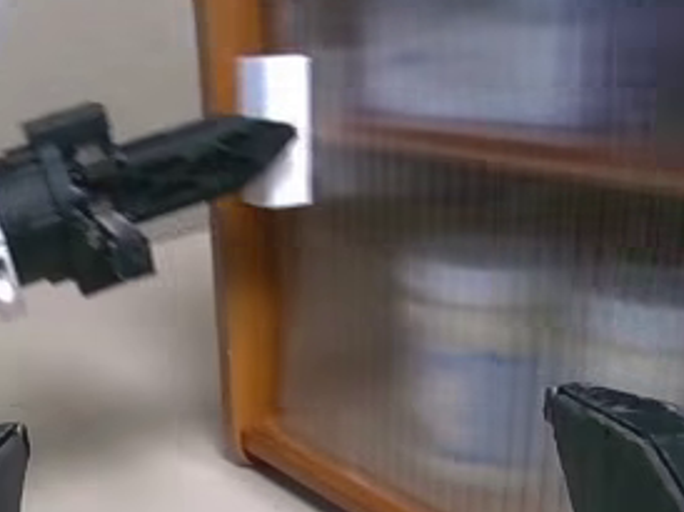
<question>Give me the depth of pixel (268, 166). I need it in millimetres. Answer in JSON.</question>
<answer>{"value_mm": 374}</answer>
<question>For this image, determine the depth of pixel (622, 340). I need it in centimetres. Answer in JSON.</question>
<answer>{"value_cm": 29.2}</answer>
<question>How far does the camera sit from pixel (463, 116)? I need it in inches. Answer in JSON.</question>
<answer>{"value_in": 13.0}</answer>
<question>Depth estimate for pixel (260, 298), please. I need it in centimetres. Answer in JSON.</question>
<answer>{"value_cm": 41.5}</answer>
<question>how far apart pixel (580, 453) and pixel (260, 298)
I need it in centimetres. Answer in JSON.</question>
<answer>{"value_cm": 31.5}</answer>
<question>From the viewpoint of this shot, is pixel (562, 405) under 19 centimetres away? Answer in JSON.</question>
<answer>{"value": true}</answer>
